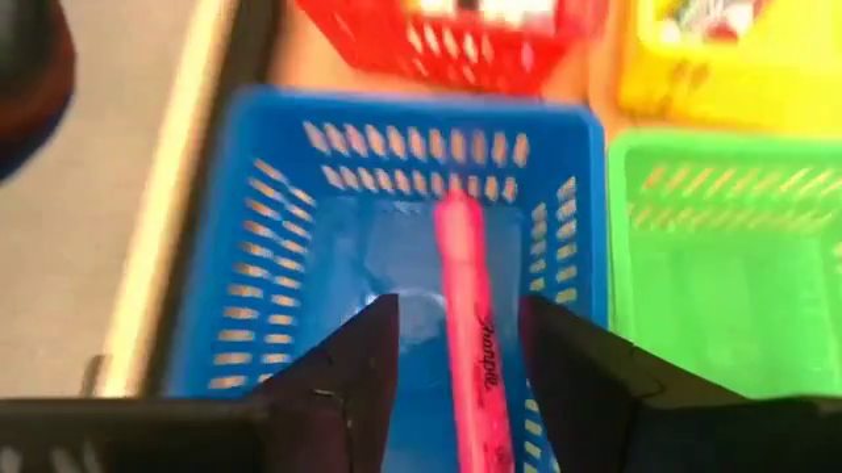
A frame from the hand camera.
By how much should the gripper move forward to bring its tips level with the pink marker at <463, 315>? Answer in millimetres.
approximately 37 mm

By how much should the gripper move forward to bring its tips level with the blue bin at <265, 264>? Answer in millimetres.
approximately 40 mm

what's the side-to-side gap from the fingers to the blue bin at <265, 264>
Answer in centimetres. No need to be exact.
left: 7 cm

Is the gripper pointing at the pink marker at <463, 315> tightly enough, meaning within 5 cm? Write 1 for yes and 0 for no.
1

